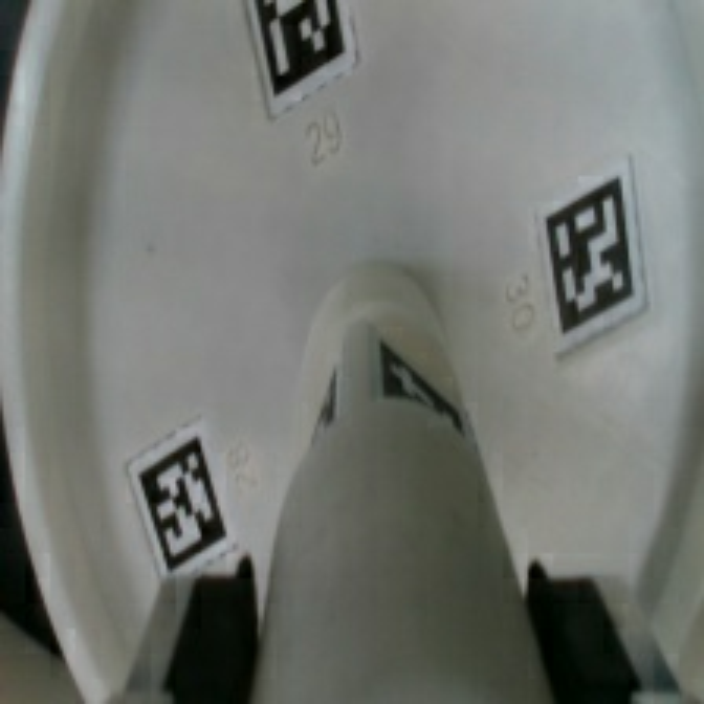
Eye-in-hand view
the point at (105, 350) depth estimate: 147 mm
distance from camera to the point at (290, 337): 145 mm
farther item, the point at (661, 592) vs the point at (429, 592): the point at (661, 592)
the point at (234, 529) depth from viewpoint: 156 mm
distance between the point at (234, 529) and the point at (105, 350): 48 mm
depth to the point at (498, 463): 150 mm
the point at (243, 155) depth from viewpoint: 137 mm
